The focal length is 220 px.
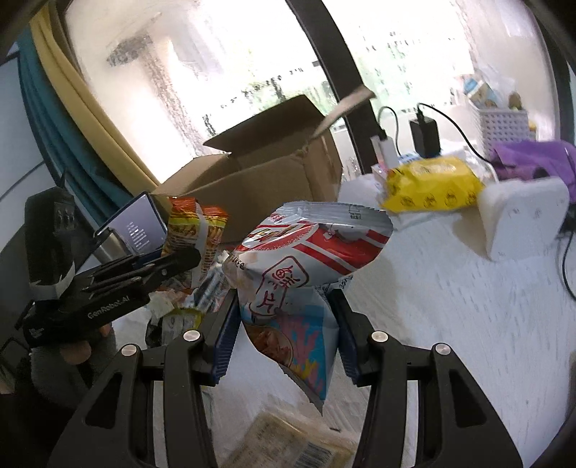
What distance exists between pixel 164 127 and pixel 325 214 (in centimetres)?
194.5

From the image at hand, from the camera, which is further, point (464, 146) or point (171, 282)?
point (464, 146)

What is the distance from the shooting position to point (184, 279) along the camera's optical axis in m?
0.182

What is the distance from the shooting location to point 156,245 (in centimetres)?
53.6

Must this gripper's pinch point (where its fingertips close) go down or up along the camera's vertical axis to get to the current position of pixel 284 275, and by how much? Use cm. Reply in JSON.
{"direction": "up", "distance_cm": 2.0}

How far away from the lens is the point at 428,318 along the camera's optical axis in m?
0.162

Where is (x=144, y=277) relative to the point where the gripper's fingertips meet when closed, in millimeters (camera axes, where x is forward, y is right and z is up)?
(6, -103, 6)

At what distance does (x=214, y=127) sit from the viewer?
1.783 m

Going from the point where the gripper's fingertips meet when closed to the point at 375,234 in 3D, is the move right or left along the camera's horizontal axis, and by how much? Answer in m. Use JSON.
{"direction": "right", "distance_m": 0.035}

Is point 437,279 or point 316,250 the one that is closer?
point 316,250

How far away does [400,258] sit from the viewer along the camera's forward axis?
0.231 meters

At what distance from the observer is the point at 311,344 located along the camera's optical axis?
8.6cm

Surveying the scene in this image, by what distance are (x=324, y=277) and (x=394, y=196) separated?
194 mm

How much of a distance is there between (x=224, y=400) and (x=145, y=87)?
2078 millimetres

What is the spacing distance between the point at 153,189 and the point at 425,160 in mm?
625

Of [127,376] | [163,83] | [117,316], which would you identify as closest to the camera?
[127,376]

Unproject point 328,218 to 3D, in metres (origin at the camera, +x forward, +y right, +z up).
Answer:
(0.092, 0.018, 0.007)

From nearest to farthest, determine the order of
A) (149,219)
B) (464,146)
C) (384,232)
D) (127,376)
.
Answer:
(127,376)
(384,232)
(464,146)
(149,219)

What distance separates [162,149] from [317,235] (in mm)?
1856

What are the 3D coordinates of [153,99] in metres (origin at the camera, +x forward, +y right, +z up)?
(1.354, -1.097, 1.138)

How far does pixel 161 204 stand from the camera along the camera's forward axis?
0.559 metres

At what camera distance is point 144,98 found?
1277 millimetres

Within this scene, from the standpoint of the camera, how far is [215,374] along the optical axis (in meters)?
0.065

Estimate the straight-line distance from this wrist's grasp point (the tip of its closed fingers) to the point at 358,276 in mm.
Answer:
141

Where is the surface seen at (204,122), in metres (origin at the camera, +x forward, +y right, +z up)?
(1.731, -0.728, 1.020)

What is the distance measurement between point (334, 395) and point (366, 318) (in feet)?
0.387

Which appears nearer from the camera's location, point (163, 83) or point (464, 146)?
point (464, 146)
